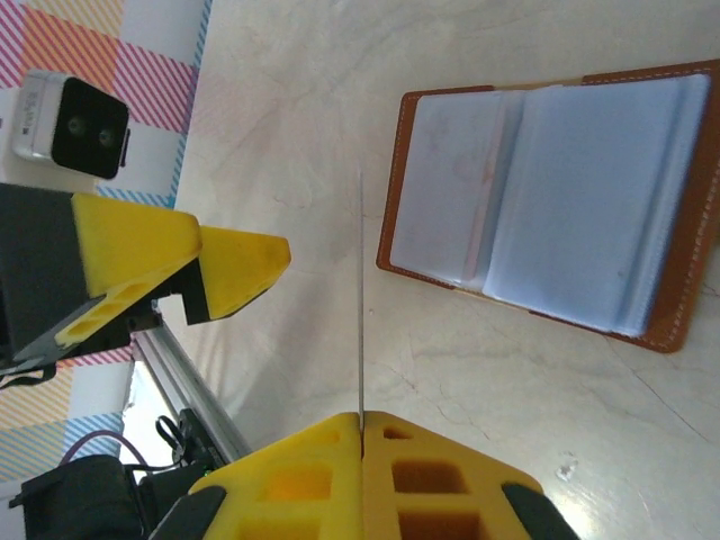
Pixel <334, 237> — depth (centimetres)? About 31.4 cm.
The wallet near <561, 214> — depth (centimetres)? About 18.5 cm.
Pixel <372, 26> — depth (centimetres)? About 29.3 cm.
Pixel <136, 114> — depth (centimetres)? About 55.2 cm.
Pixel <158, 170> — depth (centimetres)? About 59.1 cm.
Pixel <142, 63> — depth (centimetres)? About 53.6 cm.
